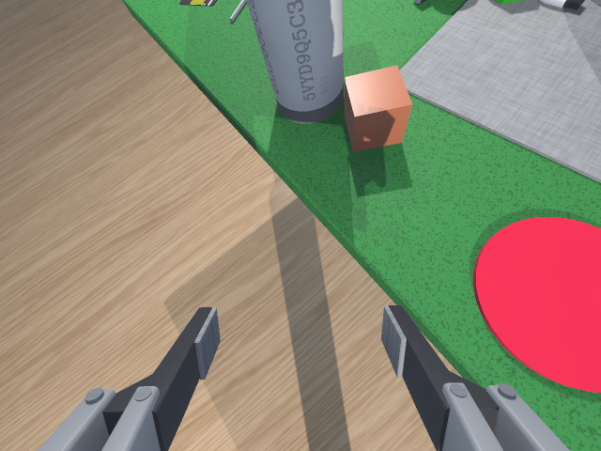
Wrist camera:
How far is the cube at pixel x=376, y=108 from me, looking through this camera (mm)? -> 190 millimeters.
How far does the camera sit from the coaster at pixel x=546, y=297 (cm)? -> 16.2 centimeters or so.
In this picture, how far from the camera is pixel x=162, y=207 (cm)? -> 104.9 centimeters.
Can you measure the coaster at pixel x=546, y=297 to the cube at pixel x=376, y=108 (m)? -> Around 0.160 meters.
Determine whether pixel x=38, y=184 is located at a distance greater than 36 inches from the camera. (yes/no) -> Yes
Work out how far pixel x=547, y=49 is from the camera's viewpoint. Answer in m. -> Estimated at 0.232 meters.
